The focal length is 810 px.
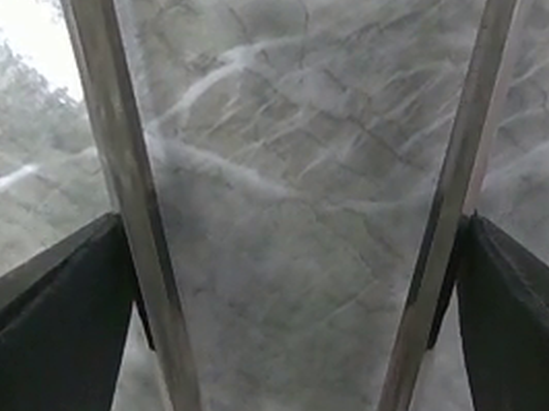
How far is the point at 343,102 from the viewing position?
0.486 feet

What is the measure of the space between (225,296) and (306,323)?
0.017 metres

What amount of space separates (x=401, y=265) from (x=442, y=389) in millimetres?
29

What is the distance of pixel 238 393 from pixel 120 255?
0.044 metres

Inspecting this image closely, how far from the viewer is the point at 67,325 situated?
117 mm

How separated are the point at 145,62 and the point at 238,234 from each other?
0.037 meters

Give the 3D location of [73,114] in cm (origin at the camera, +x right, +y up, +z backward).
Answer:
(-3.7, 1.7, -15.3)

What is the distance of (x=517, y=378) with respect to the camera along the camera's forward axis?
0.104 metres

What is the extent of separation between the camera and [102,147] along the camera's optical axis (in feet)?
0.505

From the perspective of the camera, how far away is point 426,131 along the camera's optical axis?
149mm

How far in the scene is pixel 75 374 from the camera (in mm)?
121

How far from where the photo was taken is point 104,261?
134 millimetres

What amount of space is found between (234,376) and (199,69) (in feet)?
0.209

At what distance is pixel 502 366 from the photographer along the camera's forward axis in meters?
0.113

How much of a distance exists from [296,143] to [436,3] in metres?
0.036

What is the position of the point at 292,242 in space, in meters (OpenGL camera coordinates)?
(0.004, -0.007, -0.159)

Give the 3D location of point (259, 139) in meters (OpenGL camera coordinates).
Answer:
(-0.003, 0.012, -0.152)

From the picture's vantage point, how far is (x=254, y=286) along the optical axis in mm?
162
